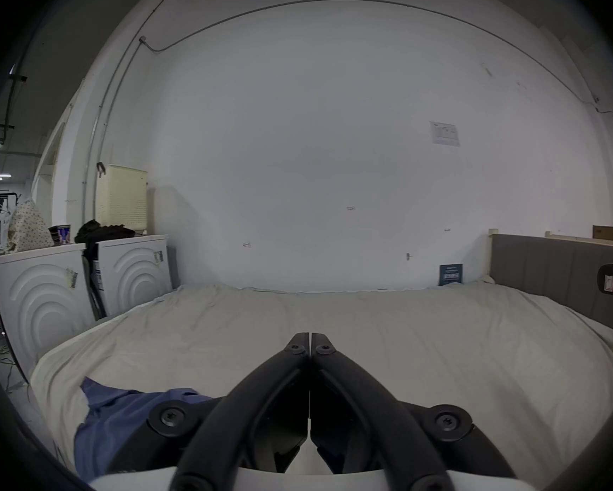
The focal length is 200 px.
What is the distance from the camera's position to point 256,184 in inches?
38.92

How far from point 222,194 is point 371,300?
922mm

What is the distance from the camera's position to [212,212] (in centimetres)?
102.7

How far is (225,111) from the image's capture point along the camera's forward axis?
3.117 feet

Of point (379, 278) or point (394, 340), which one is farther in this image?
point (379, 278)

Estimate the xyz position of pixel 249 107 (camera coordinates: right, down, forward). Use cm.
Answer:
(-32.6, -78.3, 93.8)

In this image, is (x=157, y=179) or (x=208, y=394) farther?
(x=157, y=179)

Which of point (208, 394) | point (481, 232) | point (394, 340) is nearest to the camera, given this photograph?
point (208, 394)

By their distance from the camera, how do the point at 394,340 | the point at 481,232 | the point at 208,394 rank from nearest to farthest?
the point at 208,394, the point at 394,340, the point at 481,232

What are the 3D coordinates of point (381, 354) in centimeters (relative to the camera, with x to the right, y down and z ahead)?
(19.3, 28.7, 45.2)

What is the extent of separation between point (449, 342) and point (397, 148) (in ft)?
2.96

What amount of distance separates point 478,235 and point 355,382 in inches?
49.84

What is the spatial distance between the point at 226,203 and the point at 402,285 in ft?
3.39

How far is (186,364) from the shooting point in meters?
0.41

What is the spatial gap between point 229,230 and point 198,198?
0.27 meters

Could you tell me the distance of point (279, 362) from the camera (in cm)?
7.8

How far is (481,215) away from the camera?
85.7cm

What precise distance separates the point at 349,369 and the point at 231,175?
1101mm

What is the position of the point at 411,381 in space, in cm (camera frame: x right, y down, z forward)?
(23.0, 30.3, 33.9)

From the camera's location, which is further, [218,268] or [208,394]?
[218,268]

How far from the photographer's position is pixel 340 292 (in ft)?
3.31

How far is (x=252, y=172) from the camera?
3.224 feet

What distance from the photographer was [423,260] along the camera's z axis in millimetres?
935
